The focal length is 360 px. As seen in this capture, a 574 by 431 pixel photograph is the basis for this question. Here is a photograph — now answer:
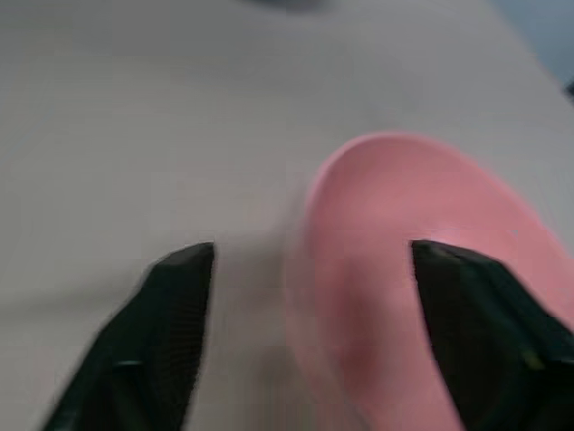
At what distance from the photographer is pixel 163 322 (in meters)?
0.064

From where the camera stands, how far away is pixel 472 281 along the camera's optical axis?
0.072m

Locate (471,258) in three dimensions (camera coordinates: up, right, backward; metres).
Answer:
(-0.009, 0.040, -0.078)

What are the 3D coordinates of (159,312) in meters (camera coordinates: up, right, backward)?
(-0.018, -0.023, -0.065)

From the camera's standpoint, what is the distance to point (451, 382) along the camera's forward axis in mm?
79

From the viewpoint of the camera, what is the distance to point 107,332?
2.44 inches

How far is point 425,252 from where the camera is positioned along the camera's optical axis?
3.74 inches

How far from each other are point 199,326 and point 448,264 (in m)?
0.059

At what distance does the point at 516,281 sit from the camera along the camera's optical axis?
7.2 cm

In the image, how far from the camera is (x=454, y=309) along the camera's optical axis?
0.075 m

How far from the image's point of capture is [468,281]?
7.3 cm

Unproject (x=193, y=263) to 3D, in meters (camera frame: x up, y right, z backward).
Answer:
(-0.011, -0.022, -0.083)

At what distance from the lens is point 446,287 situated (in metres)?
0.080
